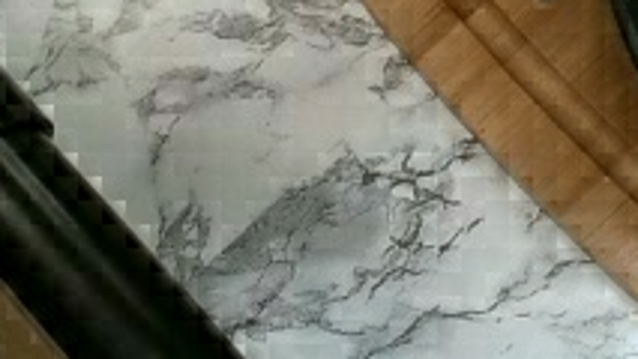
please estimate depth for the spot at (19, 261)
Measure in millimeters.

The depth is 167 millimeters.

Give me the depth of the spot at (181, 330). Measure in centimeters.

Around 16.4 centimeters.

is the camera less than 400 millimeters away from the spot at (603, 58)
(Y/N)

Y

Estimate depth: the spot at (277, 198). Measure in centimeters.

Roughly 24.7 centimeters from the viewpoint.

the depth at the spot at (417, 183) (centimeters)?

I'd say 23.9 centimeters.

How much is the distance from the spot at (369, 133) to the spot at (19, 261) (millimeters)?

103 millimeters

